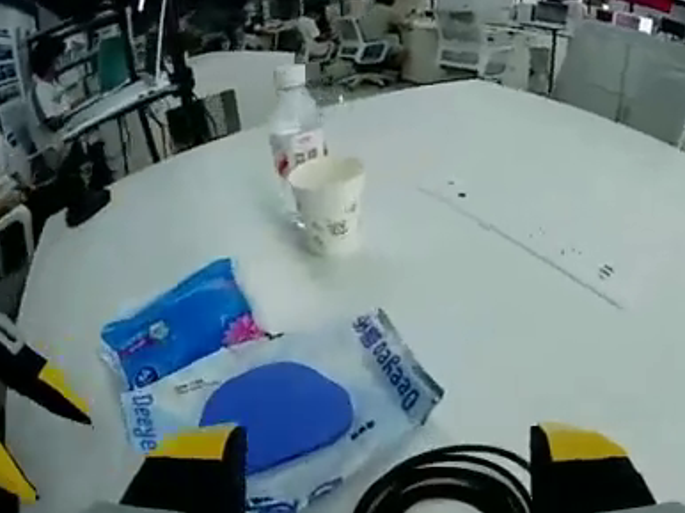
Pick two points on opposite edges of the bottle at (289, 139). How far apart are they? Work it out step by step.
True size ~ 5.6 cm
Edges: (269, 142), (324, 134)
Size in pixels = sqrt((324 - 269)**2 + (142 - 134)**2) = 56 px
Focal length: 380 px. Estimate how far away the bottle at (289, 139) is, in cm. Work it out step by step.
Depth = focal length * true size / size in pixels = 380 * 5.6 / 56 = 38.0 cm
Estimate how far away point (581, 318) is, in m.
0.296
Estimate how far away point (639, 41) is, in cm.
70.6
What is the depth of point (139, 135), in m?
1.712
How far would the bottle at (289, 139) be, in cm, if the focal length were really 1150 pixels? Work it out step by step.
Depth = focal length * true size / size in pixels = 1150 * 5.6 / 56 = 115.0 cm
